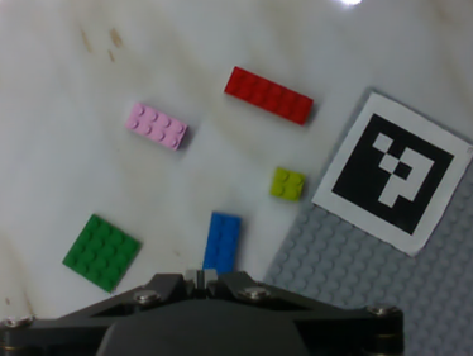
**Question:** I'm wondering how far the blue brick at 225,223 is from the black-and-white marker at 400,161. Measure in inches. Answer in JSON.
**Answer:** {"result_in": 4.1}

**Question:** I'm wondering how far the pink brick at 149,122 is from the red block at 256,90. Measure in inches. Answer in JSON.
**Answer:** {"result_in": 2.4}

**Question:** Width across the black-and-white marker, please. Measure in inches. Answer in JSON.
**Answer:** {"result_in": 2.6}

